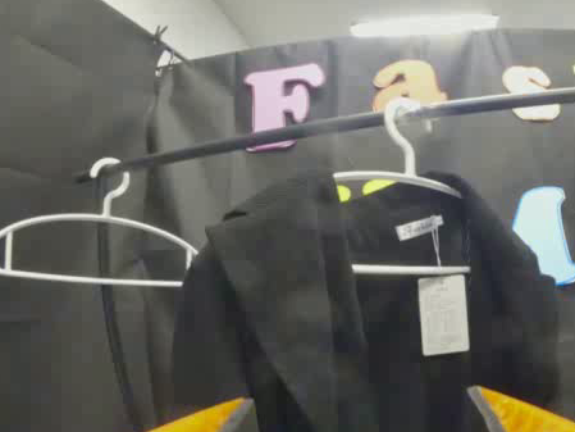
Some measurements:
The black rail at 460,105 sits 39.3 centimetres from the camera.
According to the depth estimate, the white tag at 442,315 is 39.6 centimetres from the camera.
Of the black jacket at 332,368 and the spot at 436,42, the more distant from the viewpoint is the spot at 436,42.
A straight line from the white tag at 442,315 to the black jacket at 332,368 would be 17.9 centimetres long.
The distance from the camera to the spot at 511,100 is 36.7 centimetres.
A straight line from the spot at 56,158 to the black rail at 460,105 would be 107.4 centimetres long.
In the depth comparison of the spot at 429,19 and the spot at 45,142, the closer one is the spot at 45,142.
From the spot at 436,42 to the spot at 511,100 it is 109.7 centimetres.
